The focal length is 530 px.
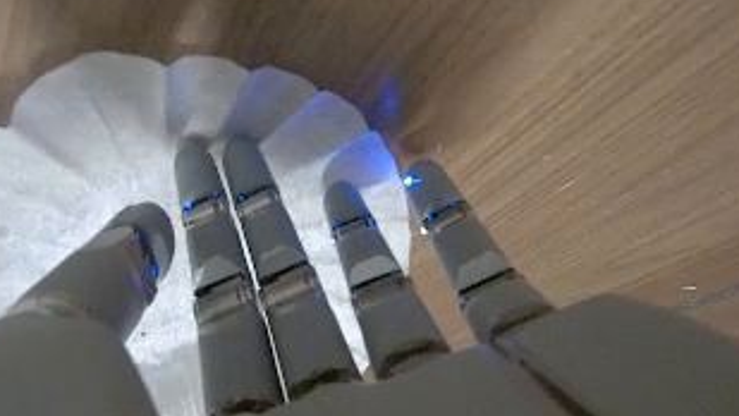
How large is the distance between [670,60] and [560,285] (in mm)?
179

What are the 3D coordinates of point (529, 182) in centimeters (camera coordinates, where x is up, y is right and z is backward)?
(0.8, 6.0, -24.3)

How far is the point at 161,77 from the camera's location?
0.147 meters

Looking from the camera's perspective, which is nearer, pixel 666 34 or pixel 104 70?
pixel 104 70

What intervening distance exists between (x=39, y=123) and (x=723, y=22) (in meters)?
0.196

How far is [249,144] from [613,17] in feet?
0.343

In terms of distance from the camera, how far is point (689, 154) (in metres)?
0.243

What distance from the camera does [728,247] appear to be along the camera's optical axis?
331 millimetres

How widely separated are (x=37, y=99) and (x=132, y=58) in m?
0.031

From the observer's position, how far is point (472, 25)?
0.165 m

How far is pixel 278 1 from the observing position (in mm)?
143

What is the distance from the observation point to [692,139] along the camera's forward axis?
9.23 inches

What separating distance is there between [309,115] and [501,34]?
2.24 inches

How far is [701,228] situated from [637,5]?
167 millimetres

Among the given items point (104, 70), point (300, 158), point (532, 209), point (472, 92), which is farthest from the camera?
point (532, 209)

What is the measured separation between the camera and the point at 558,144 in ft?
0.728

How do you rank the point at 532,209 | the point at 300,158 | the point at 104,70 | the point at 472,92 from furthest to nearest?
the point at 532,209, the point at 472,92, the point at 300,158, the point at 104,70

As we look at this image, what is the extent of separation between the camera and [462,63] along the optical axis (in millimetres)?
177

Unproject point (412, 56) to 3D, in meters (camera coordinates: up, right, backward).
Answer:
(0.041, 0.010, -0.169)

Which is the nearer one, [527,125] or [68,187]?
[68,187]

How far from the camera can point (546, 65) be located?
0.606ft

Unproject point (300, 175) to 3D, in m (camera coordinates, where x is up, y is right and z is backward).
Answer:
(0.009, -0.023, -0.168)
